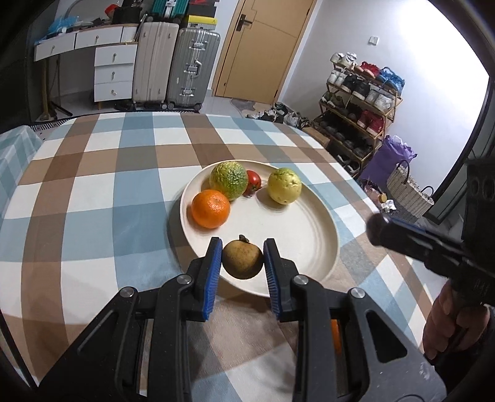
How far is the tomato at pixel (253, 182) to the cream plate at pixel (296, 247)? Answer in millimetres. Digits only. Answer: 102
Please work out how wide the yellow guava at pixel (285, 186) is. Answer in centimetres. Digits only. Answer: 5.0
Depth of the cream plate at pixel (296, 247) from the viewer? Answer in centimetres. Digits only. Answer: 22.3
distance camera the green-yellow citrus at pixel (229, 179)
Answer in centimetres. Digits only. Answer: 21.7
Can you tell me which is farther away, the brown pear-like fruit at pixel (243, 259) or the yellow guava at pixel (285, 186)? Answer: yellow guava
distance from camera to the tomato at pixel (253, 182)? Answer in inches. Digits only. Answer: 10.0
